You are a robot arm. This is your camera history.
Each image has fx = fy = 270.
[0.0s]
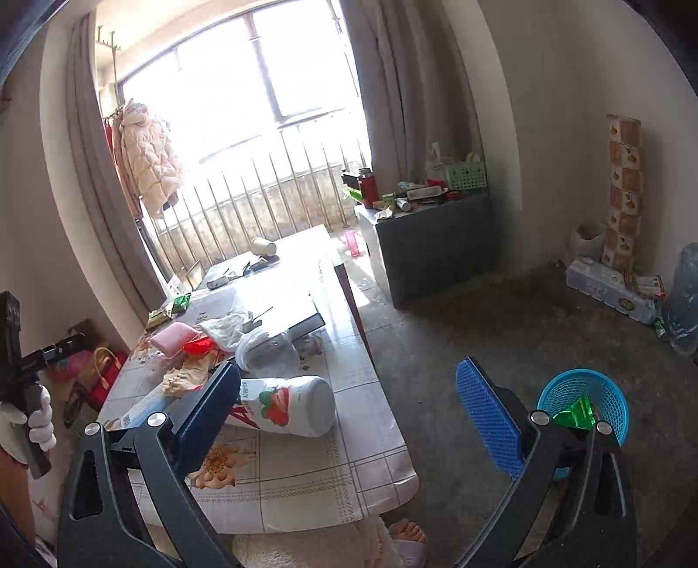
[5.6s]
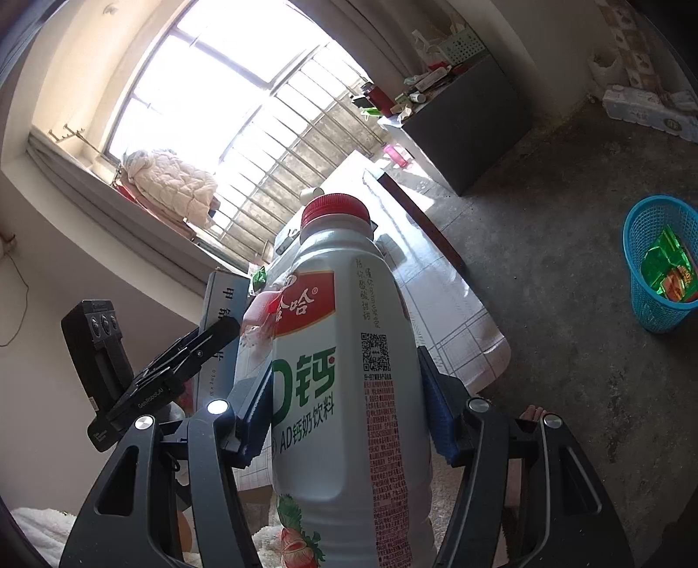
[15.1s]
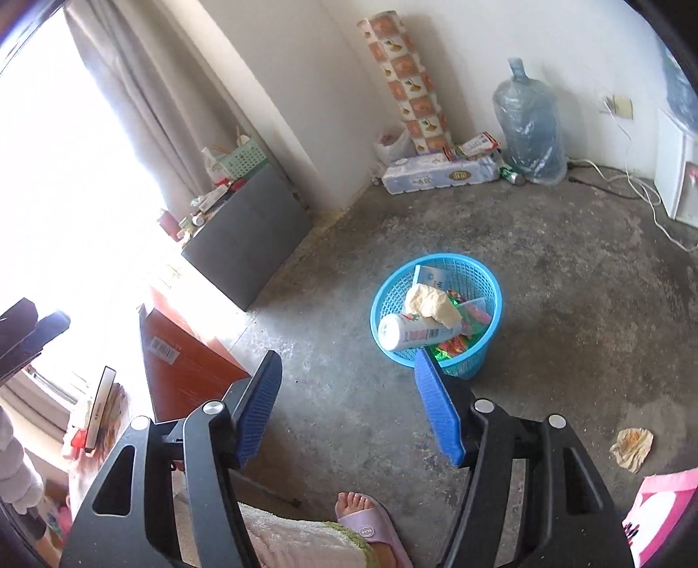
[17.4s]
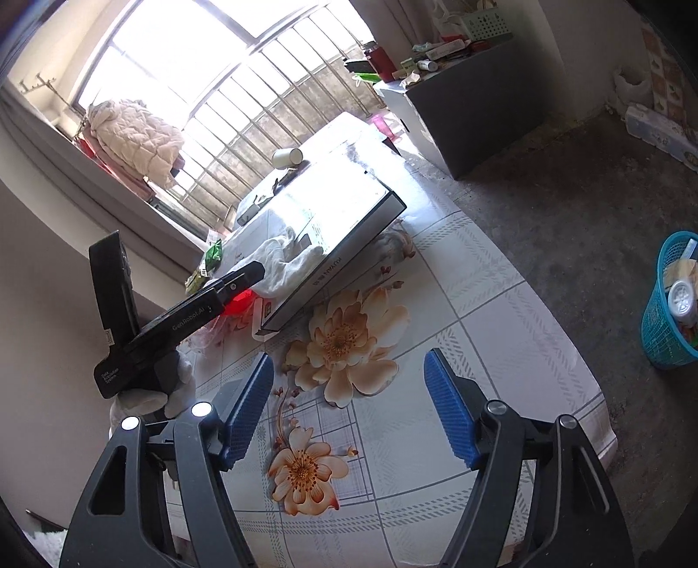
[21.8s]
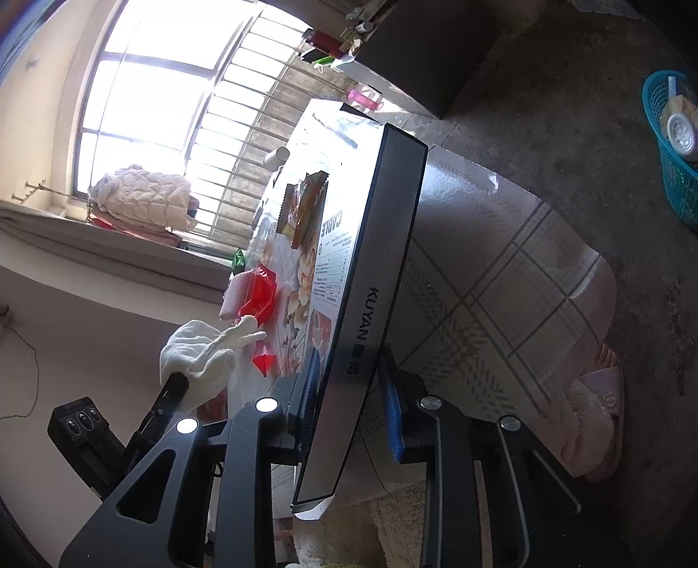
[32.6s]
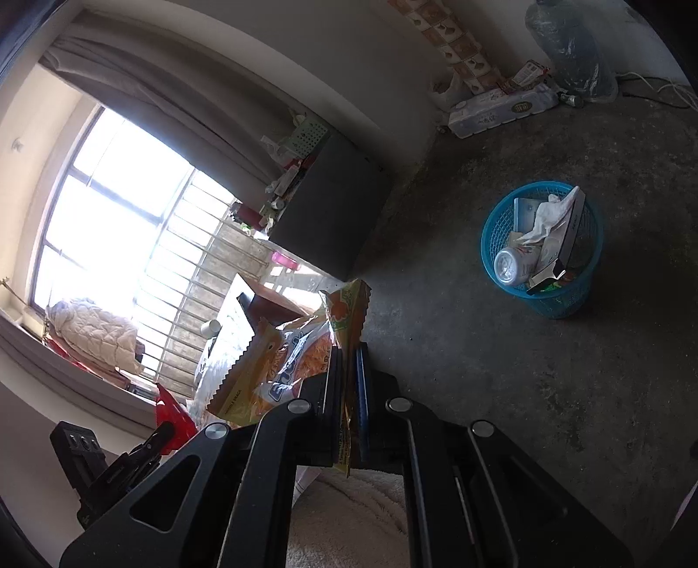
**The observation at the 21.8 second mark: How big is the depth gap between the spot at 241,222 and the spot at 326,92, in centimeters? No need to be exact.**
67

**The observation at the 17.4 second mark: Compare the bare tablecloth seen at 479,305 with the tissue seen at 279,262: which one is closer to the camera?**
bare tablecloth

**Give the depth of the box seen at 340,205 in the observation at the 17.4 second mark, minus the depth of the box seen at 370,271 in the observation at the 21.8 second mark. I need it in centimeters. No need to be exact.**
15

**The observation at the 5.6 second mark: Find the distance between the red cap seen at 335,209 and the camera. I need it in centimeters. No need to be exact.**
13

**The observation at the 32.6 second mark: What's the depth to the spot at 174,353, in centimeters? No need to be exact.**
216

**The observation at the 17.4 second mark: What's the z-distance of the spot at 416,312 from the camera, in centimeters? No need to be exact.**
20

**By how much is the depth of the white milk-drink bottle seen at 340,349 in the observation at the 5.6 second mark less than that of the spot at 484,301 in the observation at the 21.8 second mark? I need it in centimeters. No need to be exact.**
3

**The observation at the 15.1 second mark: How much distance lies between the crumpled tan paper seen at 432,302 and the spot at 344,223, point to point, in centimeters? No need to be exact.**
84

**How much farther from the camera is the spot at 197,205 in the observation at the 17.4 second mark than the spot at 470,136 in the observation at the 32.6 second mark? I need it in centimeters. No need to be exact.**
123

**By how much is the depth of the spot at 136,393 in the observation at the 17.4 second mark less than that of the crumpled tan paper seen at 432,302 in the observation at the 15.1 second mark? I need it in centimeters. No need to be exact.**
31

